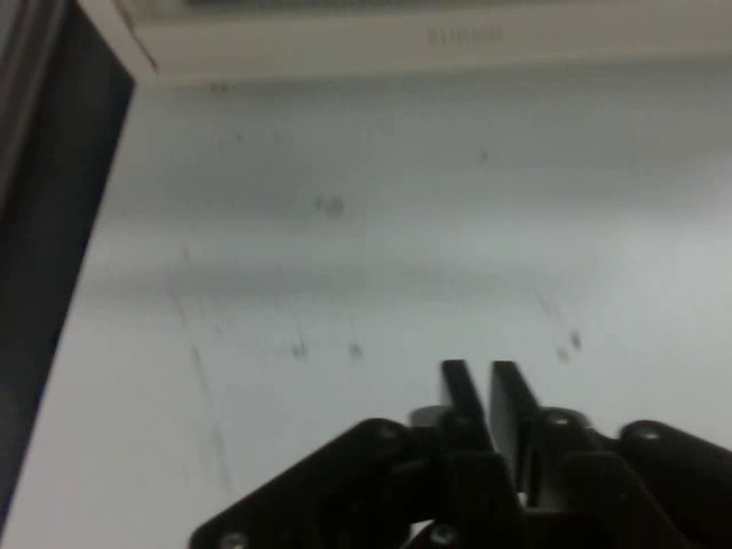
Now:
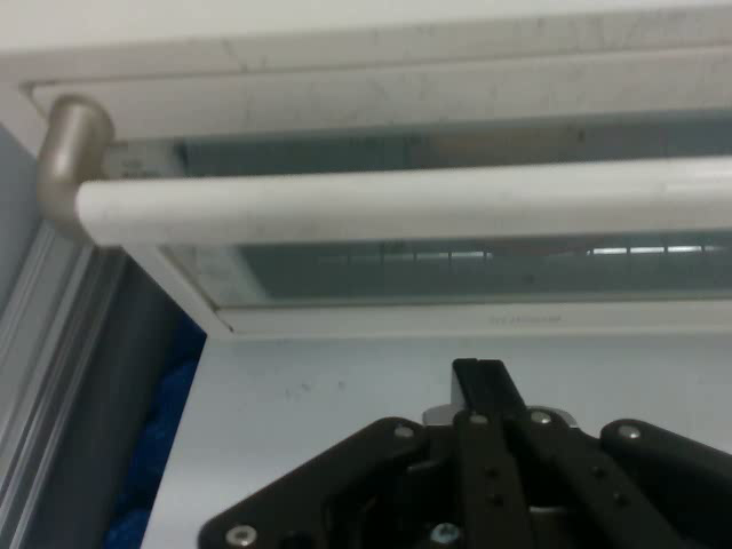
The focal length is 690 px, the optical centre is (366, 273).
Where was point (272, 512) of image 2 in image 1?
on the gripper
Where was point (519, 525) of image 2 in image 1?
on the gripper
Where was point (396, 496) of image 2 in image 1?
moved
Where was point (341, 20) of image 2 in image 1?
out of view
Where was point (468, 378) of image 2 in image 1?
on the gripper
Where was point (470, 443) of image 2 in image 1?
on the gripper
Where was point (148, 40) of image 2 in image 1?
out of view
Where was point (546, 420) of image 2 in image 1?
on the gripper
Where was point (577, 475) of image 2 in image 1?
on the gripper
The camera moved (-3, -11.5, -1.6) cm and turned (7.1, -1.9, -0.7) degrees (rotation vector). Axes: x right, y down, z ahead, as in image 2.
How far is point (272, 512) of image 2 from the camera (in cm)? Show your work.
Same point in image 1: it moves with the camera, so can't triangulate
Estimated depth ≈ 10.6 cm
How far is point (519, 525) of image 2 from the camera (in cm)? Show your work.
Same point in image 1: it moves with the camera, so can't triangulate
Estimated depth ≈ 9.9 cm
